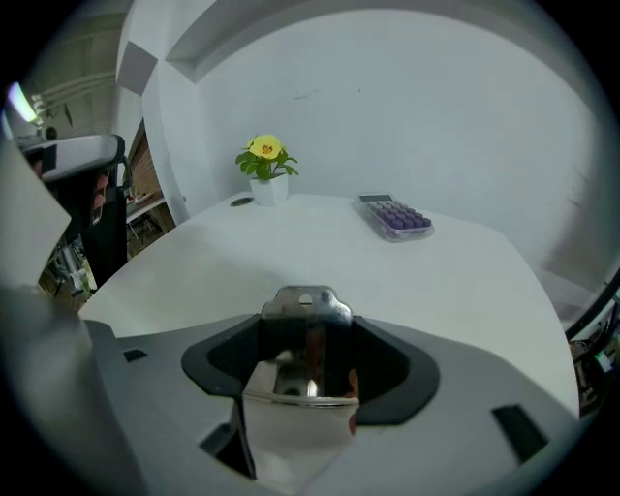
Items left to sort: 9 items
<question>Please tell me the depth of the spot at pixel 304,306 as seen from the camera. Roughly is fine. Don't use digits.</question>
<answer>ten centimetres</answer>
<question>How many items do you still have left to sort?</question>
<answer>I have 9 items left to sort.</answer>
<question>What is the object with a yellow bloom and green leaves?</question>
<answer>A potted flower</answer>
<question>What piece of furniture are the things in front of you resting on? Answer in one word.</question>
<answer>Table</answer>
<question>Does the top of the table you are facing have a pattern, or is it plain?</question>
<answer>The tabletop is plain white with no pattern.</answer>
